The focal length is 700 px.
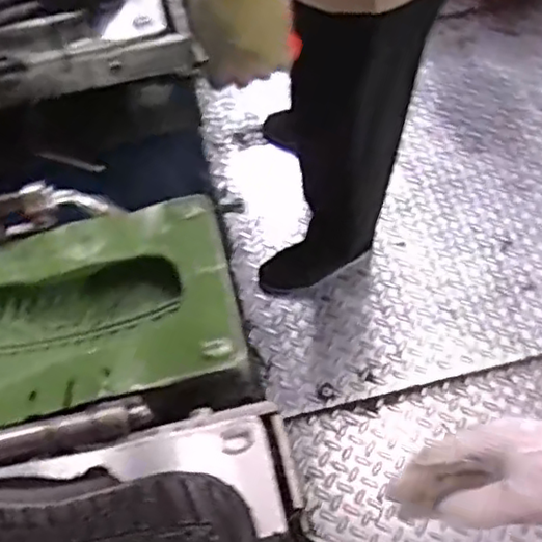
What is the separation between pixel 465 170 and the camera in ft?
5.253

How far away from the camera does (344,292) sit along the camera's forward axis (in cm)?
144.1

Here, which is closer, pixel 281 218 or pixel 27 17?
pixel 27 17

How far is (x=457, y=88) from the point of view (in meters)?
1.705

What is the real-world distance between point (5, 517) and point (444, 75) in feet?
5.070

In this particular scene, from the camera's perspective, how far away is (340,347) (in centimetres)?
137.7

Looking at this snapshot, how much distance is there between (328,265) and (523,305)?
40.6 cm

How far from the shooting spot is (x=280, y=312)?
142.3 centimetres

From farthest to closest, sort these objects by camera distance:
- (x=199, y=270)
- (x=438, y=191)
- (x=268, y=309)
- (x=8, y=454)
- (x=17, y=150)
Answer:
(x=438, y=191) > (x=268, y=309) > (x=17, y=150) > (x=199, y=270) > (x=8, y=454)

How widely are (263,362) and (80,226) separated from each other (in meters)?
0.783

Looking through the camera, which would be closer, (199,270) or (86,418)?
(86,418)

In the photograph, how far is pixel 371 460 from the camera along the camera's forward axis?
127.0 cm

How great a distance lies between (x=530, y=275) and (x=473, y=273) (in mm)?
113

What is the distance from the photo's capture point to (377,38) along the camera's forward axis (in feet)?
3.046

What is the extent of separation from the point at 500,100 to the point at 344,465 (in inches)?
38.30

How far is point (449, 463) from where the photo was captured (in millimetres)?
442

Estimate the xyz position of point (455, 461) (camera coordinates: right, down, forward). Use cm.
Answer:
(11.8, 12.2, 43.9)

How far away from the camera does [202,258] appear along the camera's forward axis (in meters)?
0.592

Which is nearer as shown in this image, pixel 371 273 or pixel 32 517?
pixel 32 517

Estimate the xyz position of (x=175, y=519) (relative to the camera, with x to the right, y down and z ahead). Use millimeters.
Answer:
(-62, 164, 450)

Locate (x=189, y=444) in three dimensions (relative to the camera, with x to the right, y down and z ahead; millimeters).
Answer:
(-61, 130, 512)

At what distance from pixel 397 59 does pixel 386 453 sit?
0.699m

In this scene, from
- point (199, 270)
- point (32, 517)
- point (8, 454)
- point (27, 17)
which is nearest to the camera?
point (32, 517)
